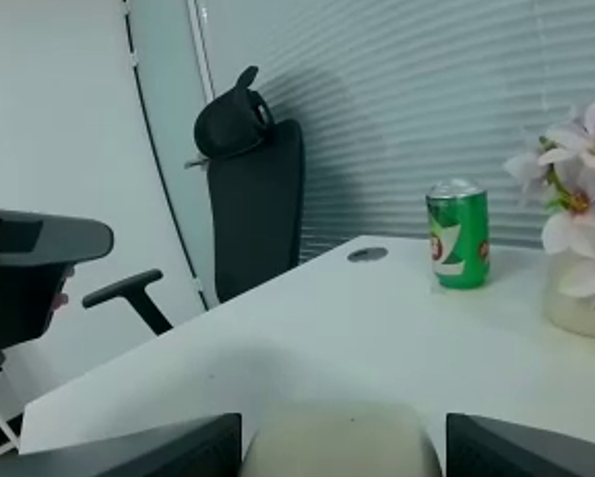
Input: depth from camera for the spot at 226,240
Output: 89.2 centimetres from the camera.
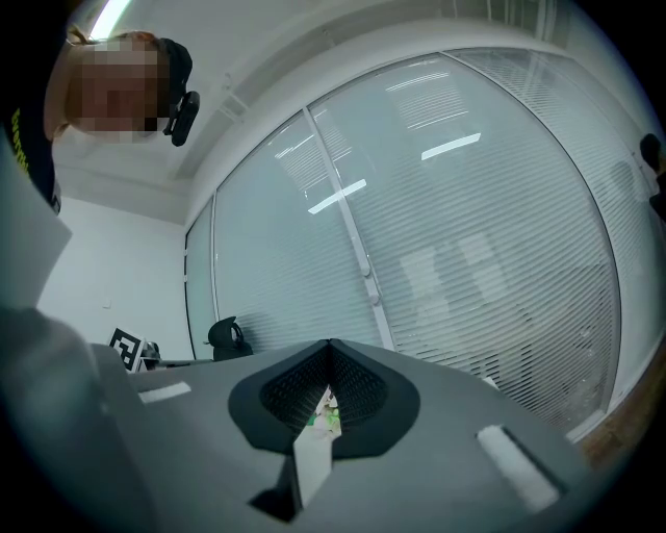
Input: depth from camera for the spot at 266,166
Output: 88.8 centimetres from the camera.
